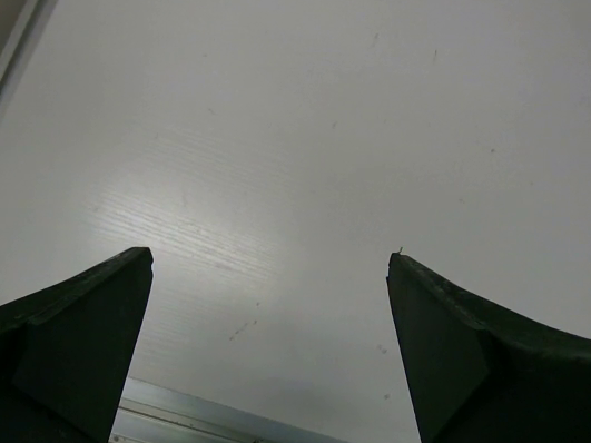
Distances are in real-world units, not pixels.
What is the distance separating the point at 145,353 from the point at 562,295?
386 millimetres

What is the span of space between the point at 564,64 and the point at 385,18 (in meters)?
0.198

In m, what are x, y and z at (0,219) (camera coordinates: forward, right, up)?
(0.368, -0.255, 0.001)

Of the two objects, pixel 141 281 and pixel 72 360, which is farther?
pixel 141 281

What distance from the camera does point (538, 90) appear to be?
17.76 inches

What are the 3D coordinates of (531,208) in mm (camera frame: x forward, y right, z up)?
(429, 230, 13)

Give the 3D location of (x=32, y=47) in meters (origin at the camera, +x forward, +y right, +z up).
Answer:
(0.397, -0.247, 0.164)

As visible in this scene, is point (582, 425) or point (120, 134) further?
point (120, 134)

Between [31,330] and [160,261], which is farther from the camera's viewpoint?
[160,261]

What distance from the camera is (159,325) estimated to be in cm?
37.1

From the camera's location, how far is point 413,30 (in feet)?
1.457

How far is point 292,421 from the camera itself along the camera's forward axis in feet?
1.224

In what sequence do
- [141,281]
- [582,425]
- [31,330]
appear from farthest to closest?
1. [141,281]
2. [31,330]
3. [582,425]

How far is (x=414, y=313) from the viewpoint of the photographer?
0.119 meters

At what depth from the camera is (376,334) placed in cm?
39.2

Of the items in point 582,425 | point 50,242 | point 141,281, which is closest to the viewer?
point 582,425

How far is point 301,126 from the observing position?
1.356 ft

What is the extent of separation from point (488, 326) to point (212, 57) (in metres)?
0.392

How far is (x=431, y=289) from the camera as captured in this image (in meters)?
0.107

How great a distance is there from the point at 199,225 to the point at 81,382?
29.1cm

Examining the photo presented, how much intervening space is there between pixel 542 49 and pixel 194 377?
1.563 feet

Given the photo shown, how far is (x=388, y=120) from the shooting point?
16.74 inches

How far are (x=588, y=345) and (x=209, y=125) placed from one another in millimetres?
370
